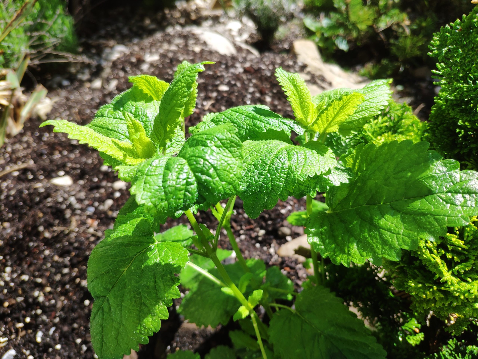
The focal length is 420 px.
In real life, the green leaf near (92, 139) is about 1.8 in long.
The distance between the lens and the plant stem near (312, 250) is 11.0 in.
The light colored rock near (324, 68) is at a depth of 24.3 in.
